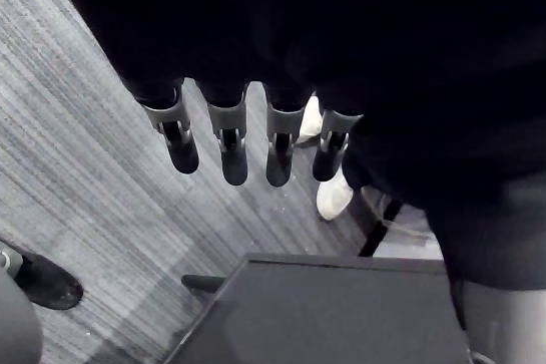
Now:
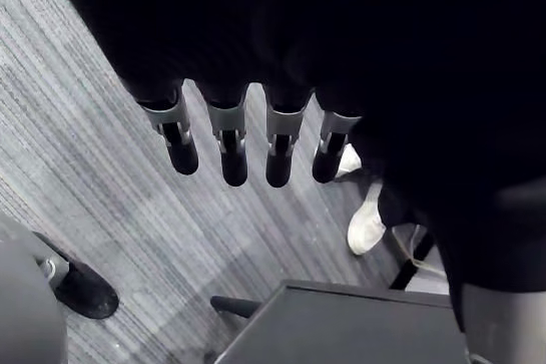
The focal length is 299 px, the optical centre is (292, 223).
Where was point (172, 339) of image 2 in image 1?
[146, 321]
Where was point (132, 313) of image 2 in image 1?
[99, 300]
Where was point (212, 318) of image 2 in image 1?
[185, 297]
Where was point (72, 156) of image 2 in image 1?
[8, 142]
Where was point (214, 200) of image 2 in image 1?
[173, 176]
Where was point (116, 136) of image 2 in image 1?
[54, 116]
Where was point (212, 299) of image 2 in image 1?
[183, 278]
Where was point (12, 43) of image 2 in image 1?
out of view
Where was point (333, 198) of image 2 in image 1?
[299, 164]
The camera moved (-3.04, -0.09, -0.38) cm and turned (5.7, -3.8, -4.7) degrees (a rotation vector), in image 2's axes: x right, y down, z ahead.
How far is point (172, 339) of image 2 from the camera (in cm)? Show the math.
In image 1: (146, 321)
Lens distortion: small
Without the rotation = (146, 321) rotated by (-5.7, 3.8, 4.7) degrees = (156, 340)
Parallax in x = 156 - 172 = -16 px
Pixels from centre = 156 - 292 = -136 px
Depth = (focal length × move right - pixels from centre × move ahead) / parallax = (299 × (-3.04) - (-136) × (-0.38)) / (-16) = (-908.96 - 51.68) / (-16) = -960.64 / (-16) = 60.0 cm
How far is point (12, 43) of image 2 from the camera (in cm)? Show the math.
In image 1: out of view, so can't triangulate
Estimated depth ≈ 47.7 cm
